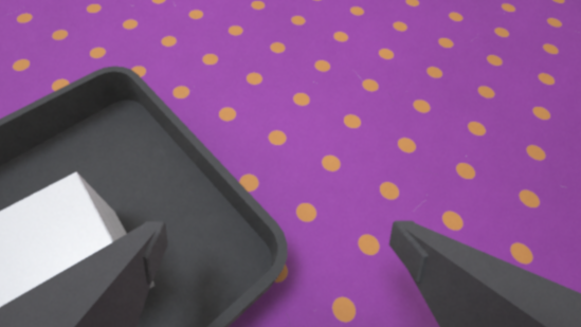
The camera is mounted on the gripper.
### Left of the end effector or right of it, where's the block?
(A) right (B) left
B

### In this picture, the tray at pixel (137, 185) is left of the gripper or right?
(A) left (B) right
A

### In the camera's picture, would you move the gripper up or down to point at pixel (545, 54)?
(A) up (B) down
A

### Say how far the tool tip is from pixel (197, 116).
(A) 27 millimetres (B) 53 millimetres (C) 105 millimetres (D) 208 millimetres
C

